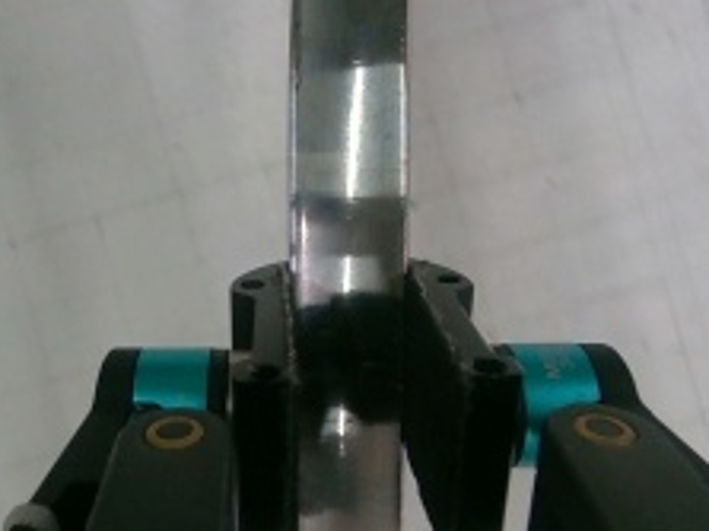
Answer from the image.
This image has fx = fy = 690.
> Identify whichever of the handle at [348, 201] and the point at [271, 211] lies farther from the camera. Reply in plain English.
The farther one is the point at [271, 211].
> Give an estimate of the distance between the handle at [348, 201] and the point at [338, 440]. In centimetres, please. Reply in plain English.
About 3.1 cm apart.
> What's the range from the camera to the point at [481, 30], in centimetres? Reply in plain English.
About 19.2 cm from the camera.
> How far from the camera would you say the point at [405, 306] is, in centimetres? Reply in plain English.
Estimated at 8.9 cm.
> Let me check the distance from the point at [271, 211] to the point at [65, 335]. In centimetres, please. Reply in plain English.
Around 6.5 cm.
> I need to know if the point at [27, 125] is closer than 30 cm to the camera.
yes
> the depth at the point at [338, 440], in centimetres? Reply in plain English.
The camera is 8.9 cm from the point at [338, 440].
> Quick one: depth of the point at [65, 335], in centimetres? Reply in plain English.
17.8 cm from the camera.
